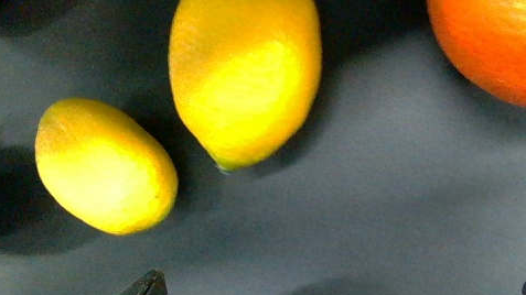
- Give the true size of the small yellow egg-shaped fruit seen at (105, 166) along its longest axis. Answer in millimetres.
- 78 millimetres
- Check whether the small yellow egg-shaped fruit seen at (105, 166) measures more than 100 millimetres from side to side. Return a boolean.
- false
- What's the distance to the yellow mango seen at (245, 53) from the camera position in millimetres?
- 163 millimetres
